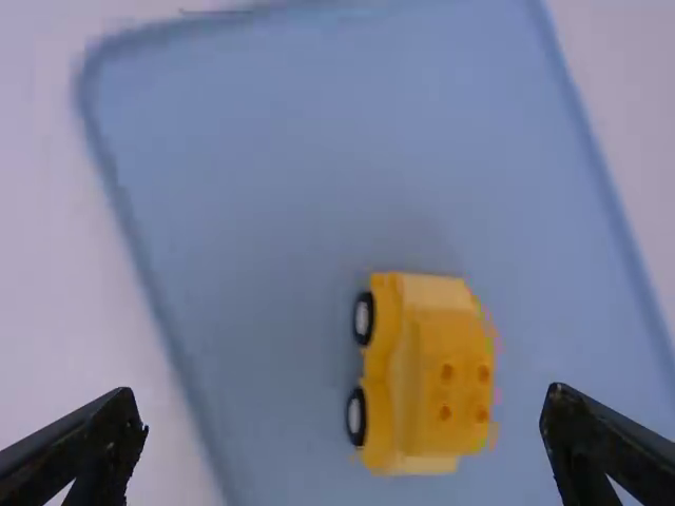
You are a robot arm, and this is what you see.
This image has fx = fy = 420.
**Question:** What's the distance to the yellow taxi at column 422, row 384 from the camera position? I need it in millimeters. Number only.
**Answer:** 170

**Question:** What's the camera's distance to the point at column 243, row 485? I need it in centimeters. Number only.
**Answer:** 20.3

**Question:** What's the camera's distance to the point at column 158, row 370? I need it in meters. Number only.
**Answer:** 0.198

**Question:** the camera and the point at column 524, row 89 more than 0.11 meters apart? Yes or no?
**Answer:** yes

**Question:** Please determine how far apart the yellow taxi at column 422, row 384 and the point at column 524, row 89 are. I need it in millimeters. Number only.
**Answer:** 194

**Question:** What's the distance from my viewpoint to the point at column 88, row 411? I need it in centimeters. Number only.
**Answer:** 7.9

